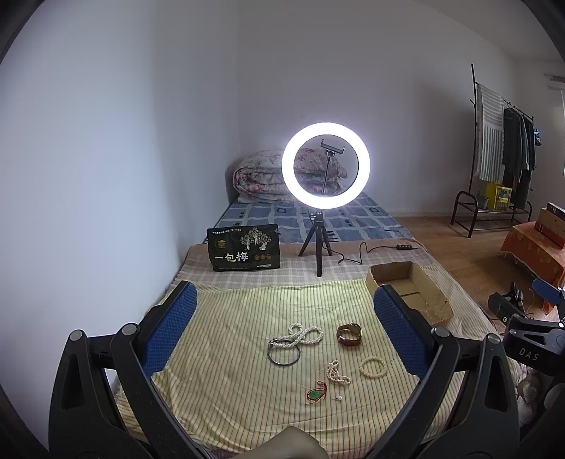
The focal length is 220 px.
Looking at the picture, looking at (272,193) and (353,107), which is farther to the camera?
(353,107)

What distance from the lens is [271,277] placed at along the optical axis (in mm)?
679

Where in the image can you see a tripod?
[326,166]

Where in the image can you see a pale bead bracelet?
(373, 367)

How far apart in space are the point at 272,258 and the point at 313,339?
324 millimetres

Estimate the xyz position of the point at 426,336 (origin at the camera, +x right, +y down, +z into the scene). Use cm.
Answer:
(5.5, 4.4, 6.3)

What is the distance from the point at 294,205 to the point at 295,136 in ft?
2.75

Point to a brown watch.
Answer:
[349, 334]

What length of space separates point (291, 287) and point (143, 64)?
2.621ft

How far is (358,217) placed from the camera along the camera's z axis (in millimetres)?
1185

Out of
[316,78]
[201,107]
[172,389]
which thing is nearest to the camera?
[172,389]

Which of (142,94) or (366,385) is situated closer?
(366,385)

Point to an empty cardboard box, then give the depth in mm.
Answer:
(410, 293), 543 mm

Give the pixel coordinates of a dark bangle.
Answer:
(284, 356)

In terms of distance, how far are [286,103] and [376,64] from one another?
3.100 ft

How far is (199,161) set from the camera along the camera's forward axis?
0.93 meters

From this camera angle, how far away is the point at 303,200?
653mm

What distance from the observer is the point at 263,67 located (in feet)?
4.96

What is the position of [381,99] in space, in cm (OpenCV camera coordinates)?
(88.8, -111.7, 158.7)

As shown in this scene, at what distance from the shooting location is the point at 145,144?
1.630ft

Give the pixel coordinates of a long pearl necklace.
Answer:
(300, 335)

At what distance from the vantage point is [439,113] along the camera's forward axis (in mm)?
1567

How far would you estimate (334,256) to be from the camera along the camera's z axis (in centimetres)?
78.3
